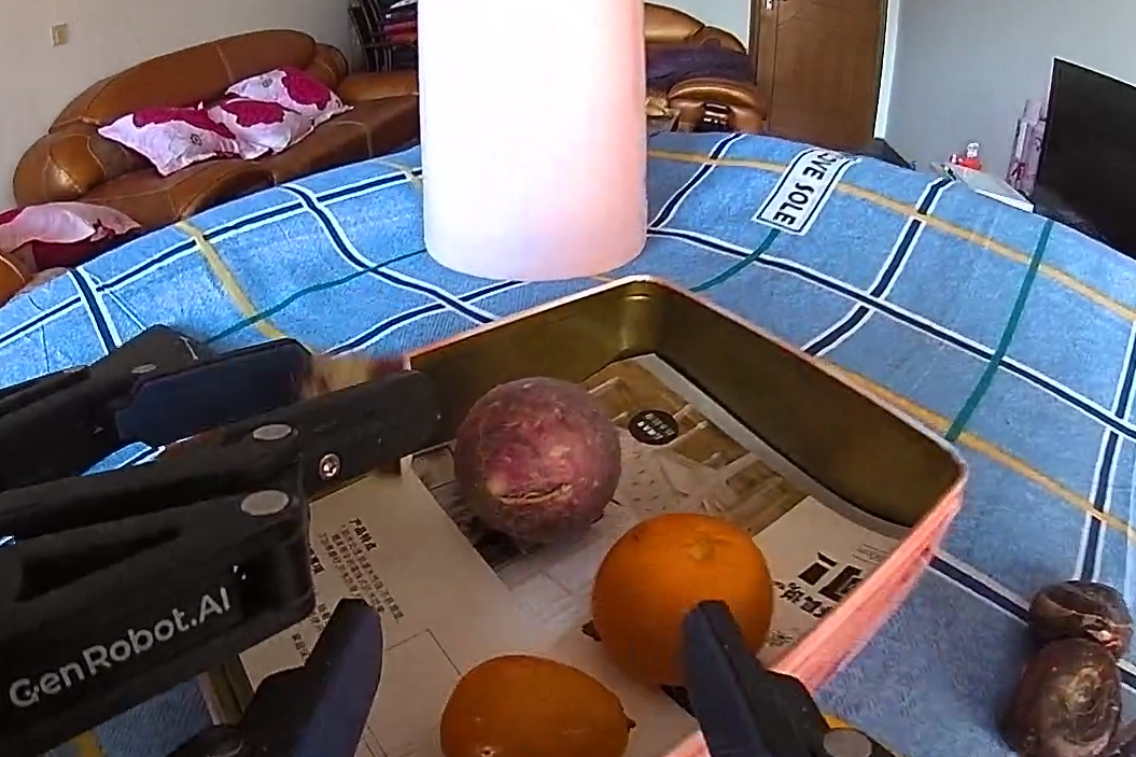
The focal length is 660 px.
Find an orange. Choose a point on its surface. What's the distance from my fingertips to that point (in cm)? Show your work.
Where the fingertips would meet: at (533, 625), depth ≈ 12.9 cm
Orange: at (672, 563), depth ≈ 15.3 cm
Ahead = object depth − fingertip depth = 15.3 − 12.9 = 2.4 cm
Right of the fingertips ≈ 3.3 cm
Down from the fingertips ≈ -0.8 cm
Straight-line distance = √(ahead² + right² + down²) = √(2.4² + 3.3² + (-0.8)²) = 4.2 cm
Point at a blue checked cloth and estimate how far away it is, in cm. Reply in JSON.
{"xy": [1055, 320], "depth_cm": 27.2}
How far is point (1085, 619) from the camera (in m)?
0.134
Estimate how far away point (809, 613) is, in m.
0.175
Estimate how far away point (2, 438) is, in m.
0.113
